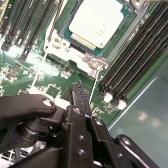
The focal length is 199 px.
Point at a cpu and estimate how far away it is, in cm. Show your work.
Position in the image: (100, 20)
Edges: (78, 8), (114, 31)
Apparent span = √((114 - 78)² + (31 - 8)²) = 43 px
True span ≈ 4.2 cm
Depth = focal length × true span / apparent span = 199 × 4.2 / 43 = 19.4 cm
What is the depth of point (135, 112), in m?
0.234
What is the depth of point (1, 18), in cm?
16.6
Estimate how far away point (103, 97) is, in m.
0.225
